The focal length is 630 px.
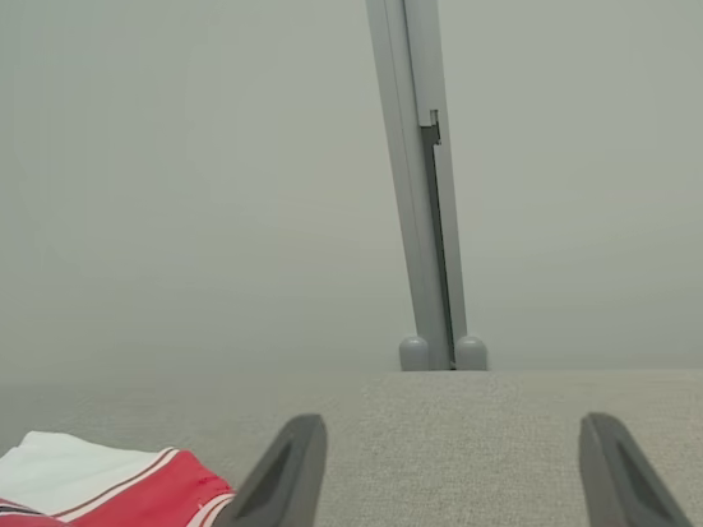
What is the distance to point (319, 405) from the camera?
0.424 m

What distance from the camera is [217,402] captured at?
0.454 metres

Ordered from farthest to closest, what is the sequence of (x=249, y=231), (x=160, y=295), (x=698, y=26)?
1. (x=160, y=295)
2. (x=249, y=231)
3. (x=698, y=26)

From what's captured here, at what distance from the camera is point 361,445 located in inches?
14.21

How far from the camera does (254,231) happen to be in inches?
31.44

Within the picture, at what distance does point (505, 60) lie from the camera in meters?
0.645

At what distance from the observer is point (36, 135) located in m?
0.835

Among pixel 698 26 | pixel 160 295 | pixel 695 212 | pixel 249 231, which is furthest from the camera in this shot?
pixel 160 295

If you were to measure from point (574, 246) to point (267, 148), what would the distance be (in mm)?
360

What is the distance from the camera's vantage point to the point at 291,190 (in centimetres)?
76.6

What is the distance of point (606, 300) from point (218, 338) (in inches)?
19.86

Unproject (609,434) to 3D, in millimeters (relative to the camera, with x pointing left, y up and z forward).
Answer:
(-39, -26, 90)

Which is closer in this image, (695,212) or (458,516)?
(458,516)

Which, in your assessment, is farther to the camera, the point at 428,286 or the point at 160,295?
the point at 160,295

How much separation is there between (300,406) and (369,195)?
1.186ft

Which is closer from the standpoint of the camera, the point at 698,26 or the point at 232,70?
the point at 698,26

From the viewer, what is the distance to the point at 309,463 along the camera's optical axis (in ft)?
0.303

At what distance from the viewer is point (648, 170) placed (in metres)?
0.635

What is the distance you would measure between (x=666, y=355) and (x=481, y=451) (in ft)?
1.523

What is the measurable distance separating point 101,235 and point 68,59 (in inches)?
8.03

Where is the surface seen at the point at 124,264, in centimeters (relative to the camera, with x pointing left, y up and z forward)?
(29.1, -0.6, 87.0)

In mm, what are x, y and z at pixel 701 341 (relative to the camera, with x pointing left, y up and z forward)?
(-399, -85, 675)

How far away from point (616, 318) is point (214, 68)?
521mm
